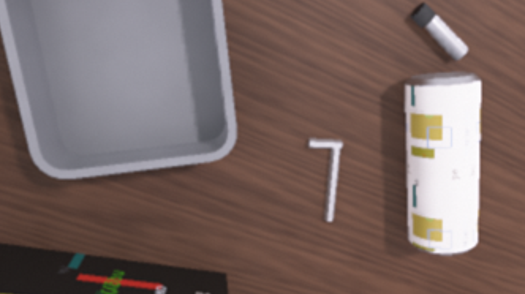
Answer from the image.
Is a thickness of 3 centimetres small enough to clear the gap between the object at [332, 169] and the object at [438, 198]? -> yes
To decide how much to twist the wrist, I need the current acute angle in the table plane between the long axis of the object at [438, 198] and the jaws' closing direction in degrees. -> 88
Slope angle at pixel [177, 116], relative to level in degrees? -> 0
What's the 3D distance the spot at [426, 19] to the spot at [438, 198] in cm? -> 13
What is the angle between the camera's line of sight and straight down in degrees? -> 13
